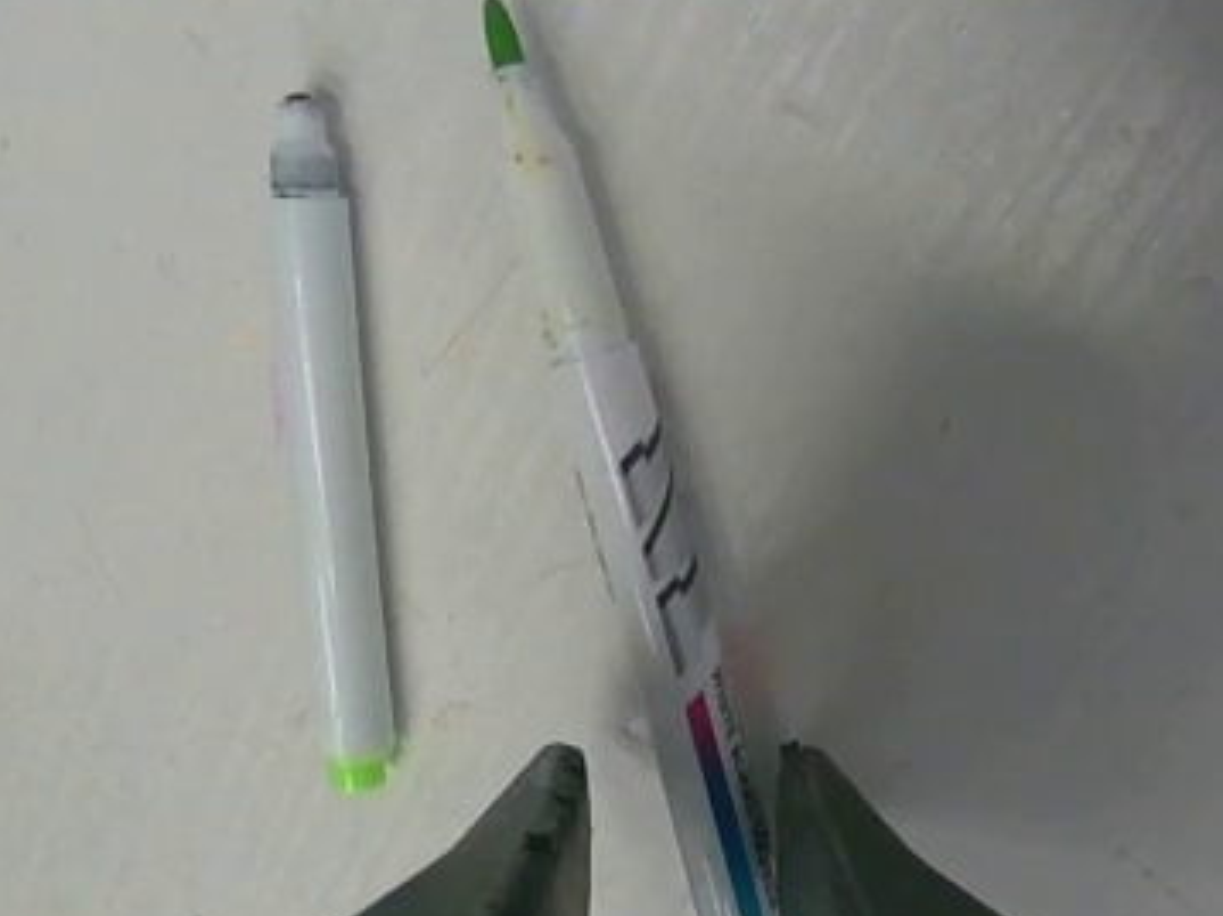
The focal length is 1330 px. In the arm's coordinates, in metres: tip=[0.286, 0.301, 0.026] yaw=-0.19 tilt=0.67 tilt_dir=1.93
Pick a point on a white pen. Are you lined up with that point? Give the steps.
White pen: pixel (319, 292)
Spot straight below the gripper: (696, 764)
Offset right in the image ~ -0.045 m
Offset up in the image ~ 0.052 m
Image right, in the arm's axes = (cos(yaw), sin(yaw)) = (cos(-0.19), sin(-0.19)) = (0.982, -0.189)
Image up, in the arm's axes = (-sin(yaw), cos(yaw)) = (0.189, 0.982)
Move = offset right * image right + offset up * image up = -0.045 * (0.982, -0.189) + 0.052 * (0.189, 0.982) = (-0.034, 0.060) m
New position = tip + move = (0.286, 0.301) + (-0.034, 0.060) = (0.252, 0.361) m
Distance to move = sqrt((-0.034)**2 + 0.060**2) = 0.069 m
Lined up (within 0.02 m)? 0.069 >= 0.02, so no
